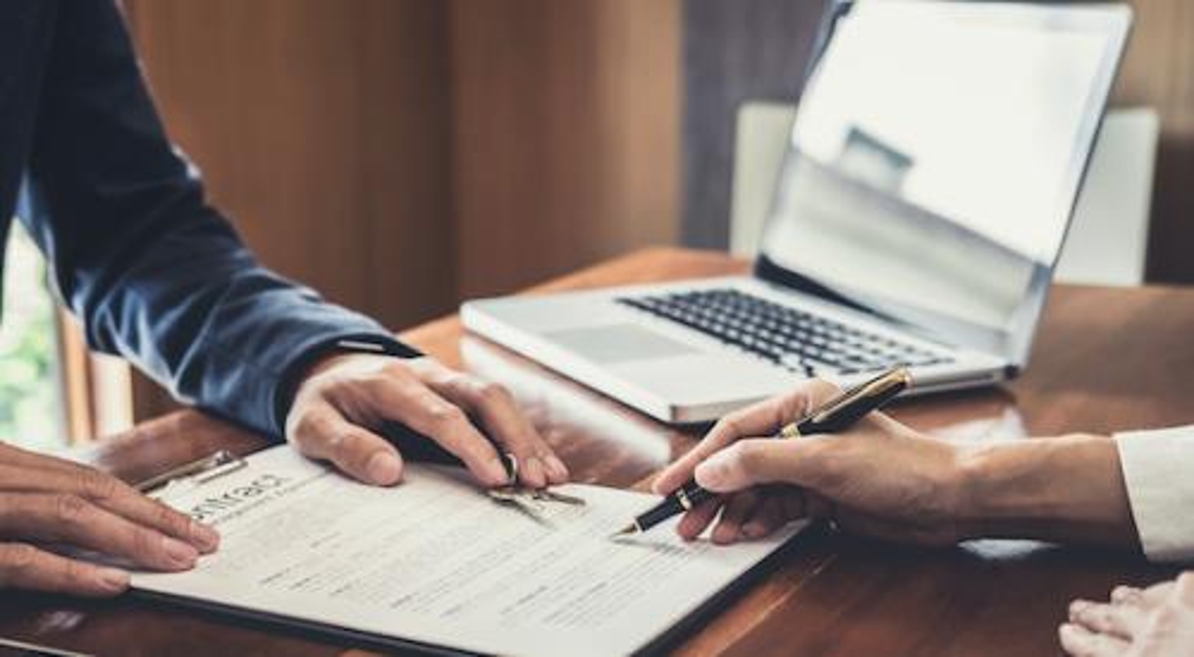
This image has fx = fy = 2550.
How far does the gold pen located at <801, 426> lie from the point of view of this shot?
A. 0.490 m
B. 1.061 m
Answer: B.
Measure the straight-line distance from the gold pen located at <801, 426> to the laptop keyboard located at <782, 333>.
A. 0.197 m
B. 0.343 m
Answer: B.
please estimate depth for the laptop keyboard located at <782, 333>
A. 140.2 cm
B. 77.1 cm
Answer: A.
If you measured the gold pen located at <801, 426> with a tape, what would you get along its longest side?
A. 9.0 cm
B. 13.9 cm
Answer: B.
